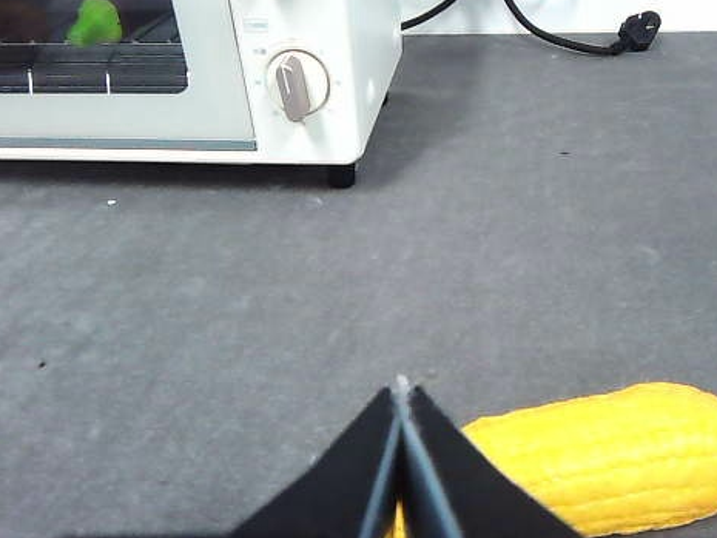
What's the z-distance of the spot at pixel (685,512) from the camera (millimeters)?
216 millimeters
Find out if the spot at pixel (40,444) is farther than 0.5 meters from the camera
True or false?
False
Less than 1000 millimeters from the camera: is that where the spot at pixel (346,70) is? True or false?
True
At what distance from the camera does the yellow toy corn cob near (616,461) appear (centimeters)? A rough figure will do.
21 centimeters
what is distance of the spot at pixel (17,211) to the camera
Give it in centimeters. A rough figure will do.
46 centimeters
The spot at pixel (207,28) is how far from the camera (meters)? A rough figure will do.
0.39 meters
